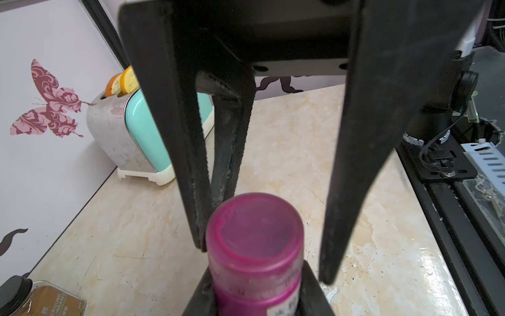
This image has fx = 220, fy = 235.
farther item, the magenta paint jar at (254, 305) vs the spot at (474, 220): the spot at (474, 220)
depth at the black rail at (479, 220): 28.1 centimetres
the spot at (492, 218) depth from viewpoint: 27.6 centimetres
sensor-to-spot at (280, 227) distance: 7.2 centimetres
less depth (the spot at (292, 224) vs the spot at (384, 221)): the spot at (292, 224)
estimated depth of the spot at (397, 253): 28.1 centimetres
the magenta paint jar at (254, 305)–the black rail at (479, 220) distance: 36.4 centimetres
